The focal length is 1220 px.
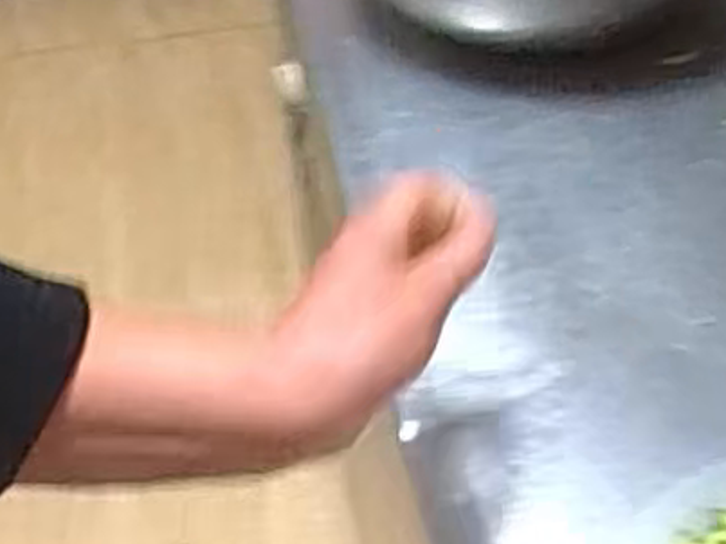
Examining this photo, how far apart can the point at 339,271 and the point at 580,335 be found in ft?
0.78

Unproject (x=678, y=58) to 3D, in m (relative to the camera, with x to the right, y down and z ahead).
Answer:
(0.216, -0.146, 0.815)

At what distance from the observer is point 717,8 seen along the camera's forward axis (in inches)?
31.71

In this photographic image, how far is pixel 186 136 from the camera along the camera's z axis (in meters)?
2.02

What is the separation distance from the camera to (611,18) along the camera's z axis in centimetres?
78.6

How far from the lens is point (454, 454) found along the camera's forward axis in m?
0.61

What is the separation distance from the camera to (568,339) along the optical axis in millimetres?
662

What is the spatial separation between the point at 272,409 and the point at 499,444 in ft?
0.65

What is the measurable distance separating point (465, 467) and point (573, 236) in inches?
6.82

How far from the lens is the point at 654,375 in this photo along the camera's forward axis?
0.64m

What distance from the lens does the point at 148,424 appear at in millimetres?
442

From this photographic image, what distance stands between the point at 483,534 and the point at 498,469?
34 millimetres

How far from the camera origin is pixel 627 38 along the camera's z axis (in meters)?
0.80

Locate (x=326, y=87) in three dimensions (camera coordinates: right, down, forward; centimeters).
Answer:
(-2.4, -12.6, 83.2)

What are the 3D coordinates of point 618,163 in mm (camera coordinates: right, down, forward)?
(160, -68, 751)

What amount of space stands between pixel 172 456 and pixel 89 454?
1.12 inches

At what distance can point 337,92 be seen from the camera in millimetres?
822
